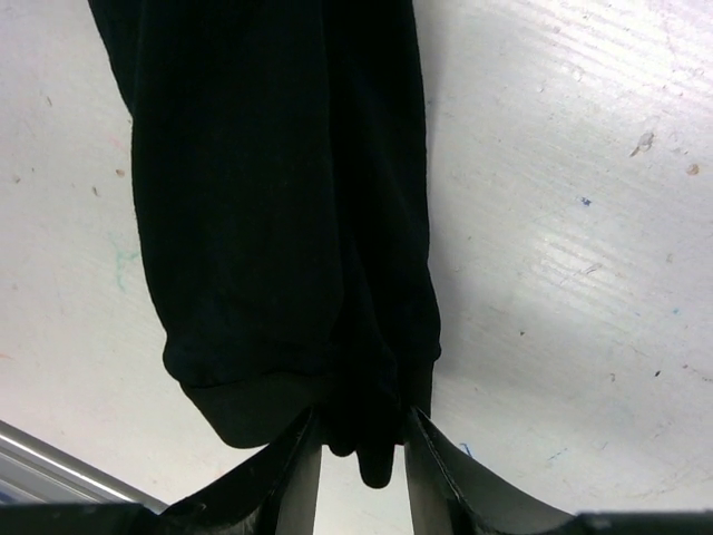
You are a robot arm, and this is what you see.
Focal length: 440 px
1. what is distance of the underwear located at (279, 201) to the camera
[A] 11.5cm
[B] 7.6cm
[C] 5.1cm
[A]
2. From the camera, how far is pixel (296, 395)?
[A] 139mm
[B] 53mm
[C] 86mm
[A]
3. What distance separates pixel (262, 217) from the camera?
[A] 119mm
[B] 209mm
[A]
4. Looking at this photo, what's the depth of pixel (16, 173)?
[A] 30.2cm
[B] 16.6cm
[B]
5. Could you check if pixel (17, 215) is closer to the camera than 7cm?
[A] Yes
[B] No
[B]
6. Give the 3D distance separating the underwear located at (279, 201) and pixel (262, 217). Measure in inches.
0.3in
